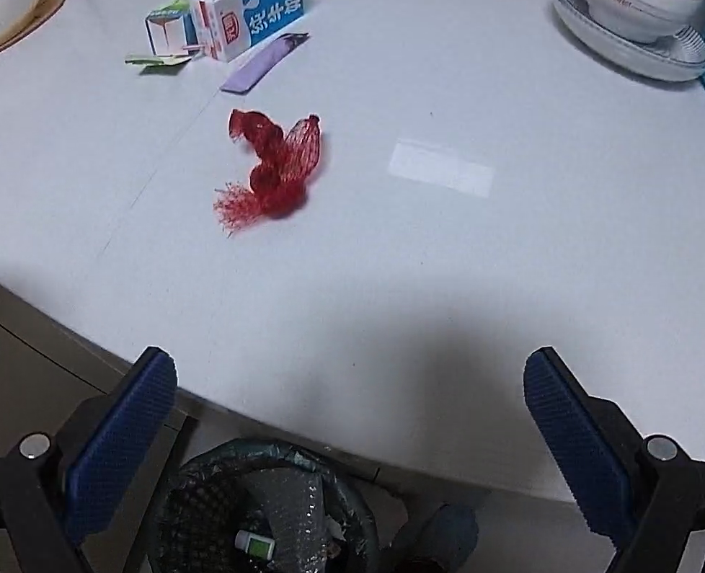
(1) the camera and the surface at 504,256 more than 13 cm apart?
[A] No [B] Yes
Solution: B
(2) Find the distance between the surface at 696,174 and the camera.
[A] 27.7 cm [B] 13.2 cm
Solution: A
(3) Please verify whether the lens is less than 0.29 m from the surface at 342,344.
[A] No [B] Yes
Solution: B
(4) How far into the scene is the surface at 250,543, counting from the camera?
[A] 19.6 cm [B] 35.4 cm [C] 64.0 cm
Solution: C
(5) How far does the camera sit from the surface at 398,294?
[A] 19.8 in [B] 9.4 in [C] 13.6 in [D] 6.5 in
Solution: B
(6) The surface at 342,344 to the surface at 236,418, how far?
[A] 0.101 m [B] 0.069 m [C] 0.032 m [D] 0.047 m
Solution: B
